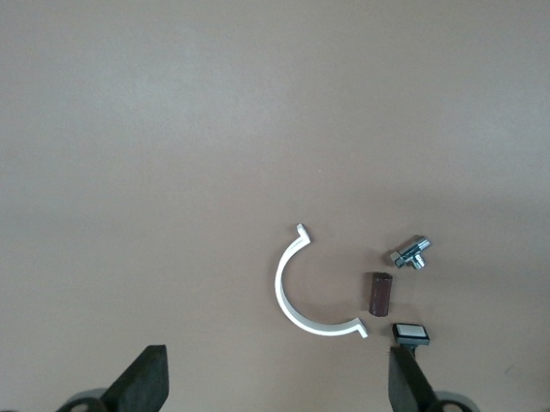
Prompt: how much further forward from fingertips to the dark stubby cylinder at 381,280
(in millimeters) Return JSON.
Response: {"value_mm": 387}

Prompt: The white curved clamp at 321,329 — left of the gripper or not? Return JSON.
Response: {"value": false}

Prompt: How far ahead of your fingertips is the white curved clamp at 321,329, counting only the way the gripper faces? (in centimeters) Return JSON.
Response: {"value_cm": 40.5}

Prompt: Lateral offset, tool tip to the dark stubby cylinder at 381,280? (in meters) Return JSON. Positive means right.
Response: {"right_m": 0.127}

